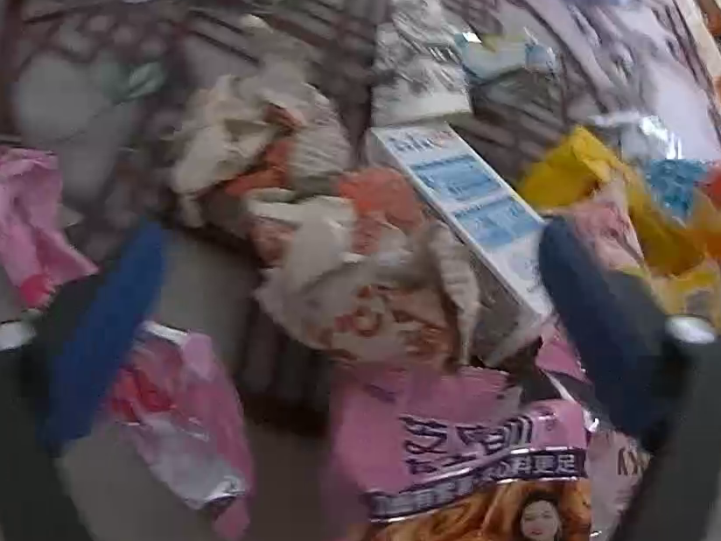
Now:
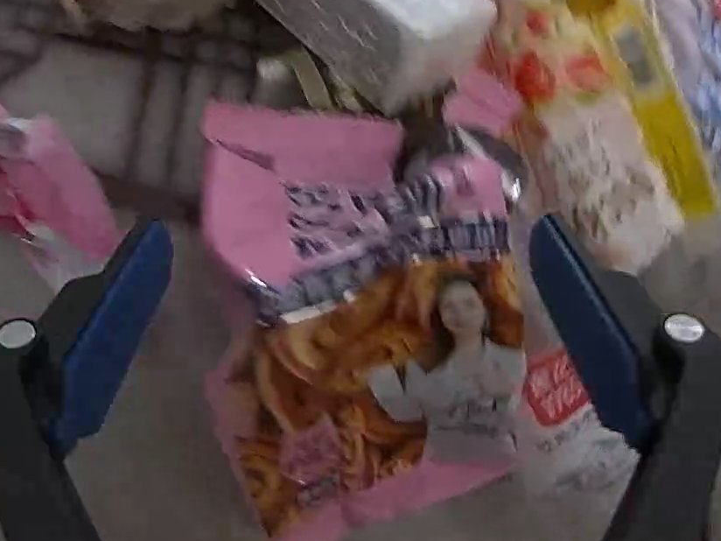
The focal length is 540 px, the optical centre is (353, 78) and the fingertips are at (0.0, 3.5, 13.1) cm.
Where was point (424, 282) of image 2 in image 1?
[511, 498]
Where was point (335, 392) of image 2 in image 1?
out of view
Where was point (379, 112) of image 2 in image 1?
[486, 364]
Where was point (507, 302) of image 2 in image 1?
[579, 516]
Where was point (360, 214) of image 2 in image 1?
[464, 444]
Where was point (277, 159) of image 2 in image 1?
[399, 398]
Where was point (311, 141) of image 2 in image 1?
[428, 385]
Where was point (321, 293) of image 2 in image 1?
[426, 502]
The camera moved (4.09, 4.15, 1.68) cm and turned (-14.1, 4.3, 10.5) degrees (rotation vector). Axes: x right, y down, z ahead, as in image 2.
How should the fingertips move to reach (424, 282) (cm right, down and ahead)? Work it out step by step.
Same point in image 1: (511, 498)
Lens distortion: too large to triangulate
Estimated depth ≈ 12.4 cm
Right of the camera ≈ 1.7 cm
Down from the camera ≈ 5.0 cm
From the fingertips = (right, down, depth) - fingertips = (1.7, 5.0, 12.4) - (0.0, 3.5, 13.1) = (1.7, 1.5, -0.7) cm
Between the fingers? maybe
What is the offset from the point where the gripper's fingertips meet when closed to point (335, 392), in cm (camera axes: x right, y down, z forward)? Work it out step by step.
Same point in image 1: out of view, so can't triangulate
Estimated depth ≈ 11.4 cm
Right of the camera ≈ -0.4 cm
Down from the camera ≈ 7.6 cm
From the fingertips = (right, down, depth) - fingertips = (-0.4, 7.6, 11.4) - (0.0, 3.5, 13.1) = (-0.4, 4.1, -1.7) cm
Between the fingers? no
